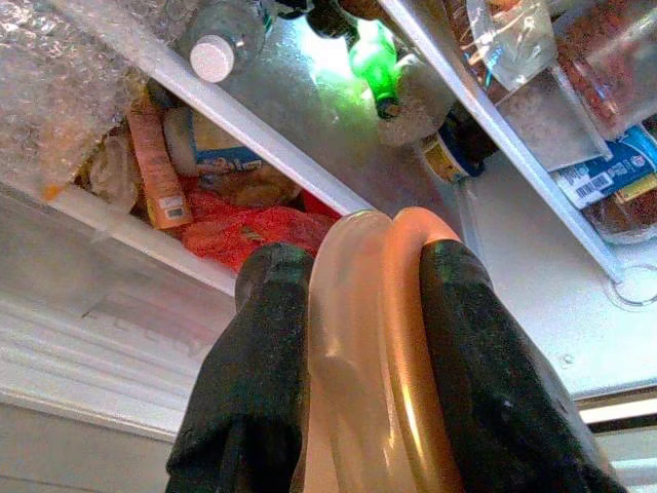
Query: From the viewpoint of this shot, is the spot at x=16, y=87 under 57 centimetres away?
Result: yes
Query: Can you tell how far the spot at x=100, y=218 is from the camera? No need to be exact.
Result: It's 46 centimetres away.
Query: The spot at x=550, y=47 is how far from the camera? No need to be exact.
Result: Around 26 centimetres.
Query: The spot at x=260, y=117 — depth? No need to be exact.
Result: 38 centimetres.
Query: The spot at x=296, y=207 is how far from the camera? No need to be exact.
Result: 53 centimetres, roughly.
